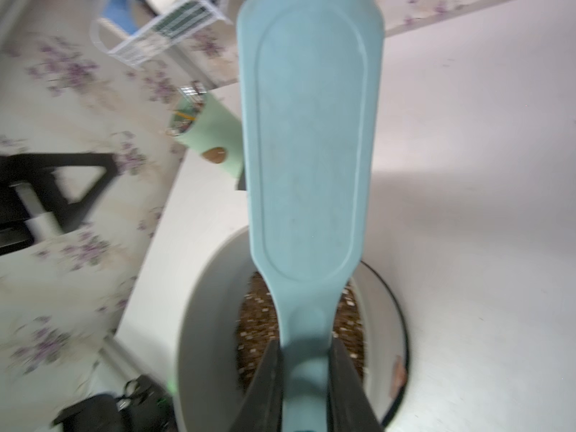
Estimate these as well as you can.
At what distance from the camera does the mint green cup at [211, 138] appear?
I'd estimate 0.470 m.
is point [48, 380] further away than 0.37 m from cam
Yes.
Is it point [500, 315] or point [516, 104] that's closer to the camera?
Pretty sure it's point [500, 315].
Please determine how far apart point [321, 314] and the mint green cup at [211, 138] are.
Looks like 0.457 m.
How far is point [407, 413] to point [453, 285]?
Estimated: 0.140 m.
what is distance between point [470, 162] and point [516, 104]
That's roughly 0.086 m.
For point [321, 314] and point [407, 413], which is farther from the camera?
Farther: point [407, 413]
